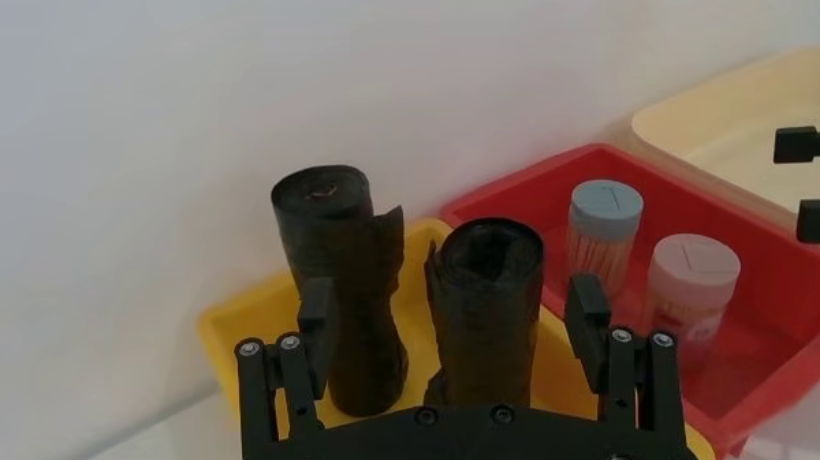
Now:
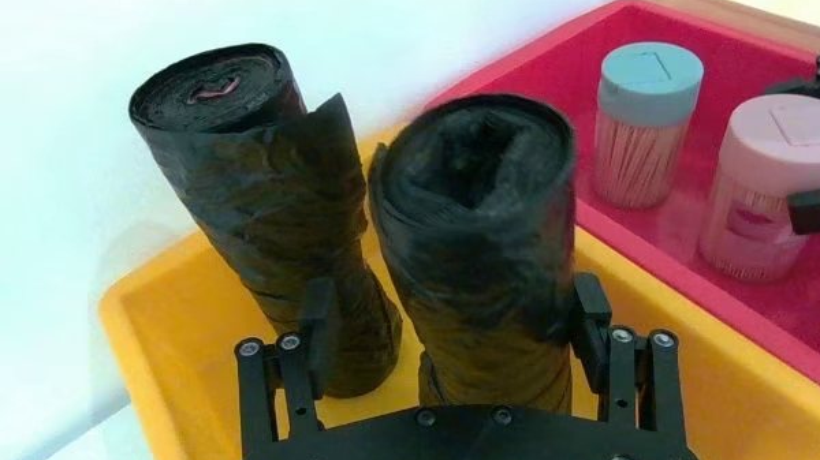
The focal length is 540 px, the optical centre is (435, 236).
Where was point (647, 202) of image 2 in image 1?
hidden
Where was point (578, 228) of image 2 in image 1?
[543, 307]
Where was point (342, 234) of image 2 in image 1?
[384, 290]
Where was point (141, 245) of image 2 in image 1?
[229, 284]
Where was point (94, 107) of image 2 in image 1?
[226, 187]
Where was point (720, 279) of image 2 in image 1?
hidden
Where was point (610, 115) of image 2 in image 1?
[575, 229]
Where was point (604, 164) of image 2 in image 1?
[570, 265]
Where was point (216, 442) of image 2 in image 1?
hidden
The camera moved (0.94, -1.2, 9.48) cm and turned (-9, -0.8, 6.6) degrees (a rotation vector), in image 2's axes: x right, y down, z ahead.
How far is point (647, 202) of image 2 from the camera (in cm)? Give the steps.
In image 1: hidden, so can't triangulate
Estimated depth ≈ 31.2 cm
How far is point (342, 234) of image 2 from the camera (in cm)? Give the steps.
In image 1: (384, 290)
Lens distortion: small
Without the rotation = (384, 290) rotated by (9, 0.8, -6.6) degrees = (393, 210)
Parallax in x = 393 − 342 = 51 px
Pixels from centre = 393 − 435 = -42 px
Depth = (focal length × move right − pixels from centre × move ahead) ÷ parallax = (540 × 0.94 − (-42) × 9.48) ÷ 51 = (507.6 − (-398.16)) ÷ 51 = 905.76 ÷ 51 = 17.8 cm
